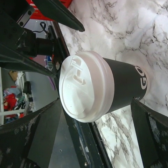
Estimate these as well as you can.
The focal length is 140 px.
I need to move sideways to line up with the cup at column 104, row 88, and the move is 1 cm to the right.
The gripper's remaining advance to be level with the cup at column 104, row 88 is 1 cm.
